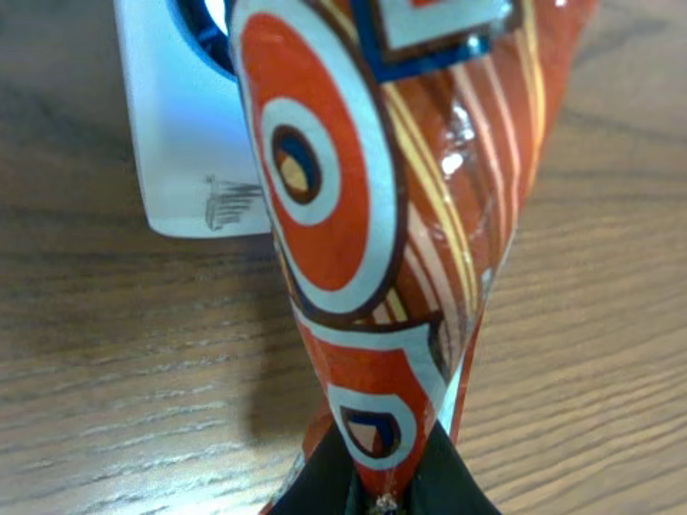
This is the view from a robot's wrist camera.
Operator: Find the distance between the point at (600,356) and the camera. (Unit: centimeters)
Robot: 19.7 centimeters.
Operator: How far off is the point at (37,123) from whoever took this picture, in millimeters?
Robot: 128 millimeters.
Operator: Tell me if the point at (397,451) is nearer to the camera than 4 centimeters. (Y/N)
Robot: N.
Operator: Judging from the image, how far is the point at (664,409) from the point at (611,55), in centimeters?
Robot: 17.1 centimeters.
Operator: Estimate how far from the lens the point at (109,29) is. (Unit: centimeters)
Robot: 13.5 centimeters.
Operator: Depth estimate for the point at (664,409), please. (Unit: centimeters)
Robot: 21.1 centimeters.
